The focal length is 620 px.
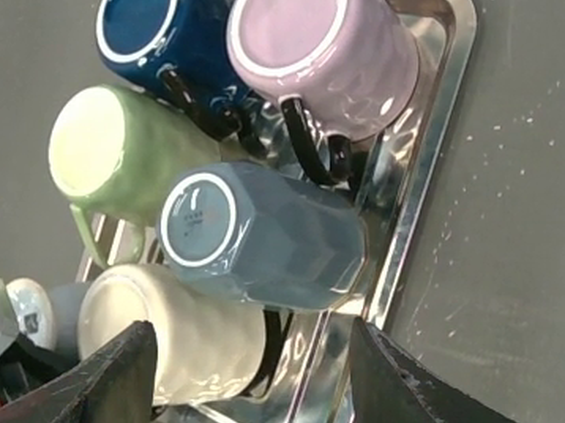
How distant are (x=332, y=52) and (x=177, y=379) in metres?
0.191

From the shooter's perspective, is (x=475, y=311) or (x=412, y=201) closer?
(x=475, y=311)

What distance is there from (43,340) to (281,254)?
0.539 feet

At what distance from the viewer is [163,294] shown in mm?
344

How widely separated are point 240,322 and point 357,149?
0.432ft

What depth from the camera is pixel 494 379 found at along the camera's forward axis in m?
0.327

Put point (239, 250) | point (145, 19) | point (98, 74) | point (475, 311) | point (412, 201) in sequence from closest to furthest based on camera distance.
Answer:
point (239, 250) < point (475, 311) < point (412, 201) < point (145, 19) < point (98, 74)

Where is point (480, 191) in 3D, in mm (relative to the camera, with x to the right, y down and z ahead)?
(111, -11, 351)

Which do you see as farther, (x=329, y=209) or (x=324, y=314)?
(x=324, y=314)

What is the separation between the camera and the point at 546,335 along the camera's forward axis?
0.318m

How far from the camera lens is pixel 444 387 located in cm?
10.3

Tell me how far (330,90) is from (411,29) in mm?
91

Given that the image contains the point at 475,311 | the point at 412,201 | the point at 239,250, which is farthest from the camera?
the point at 412,201

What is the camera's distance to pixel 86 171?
391 mm

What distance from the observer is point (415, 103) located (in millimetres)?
381

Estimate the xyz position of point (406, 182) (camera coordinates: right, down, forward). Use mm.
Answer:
(74, -17, 372)

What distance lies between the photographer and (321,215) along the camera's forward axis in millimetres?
340

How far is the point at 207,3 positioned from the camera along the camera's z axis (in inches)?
15.72

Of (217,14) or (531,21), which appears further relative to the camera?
(217,14)

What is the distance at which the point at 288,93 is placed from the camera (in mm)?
334

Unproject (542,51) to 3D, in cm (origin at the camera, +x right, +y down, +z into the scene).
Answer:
(14.3, -8.8, 34.9)

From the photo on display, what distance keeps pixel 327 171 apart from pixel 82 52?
1.001ft

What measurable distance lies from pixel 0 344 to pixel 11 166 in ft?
1.141
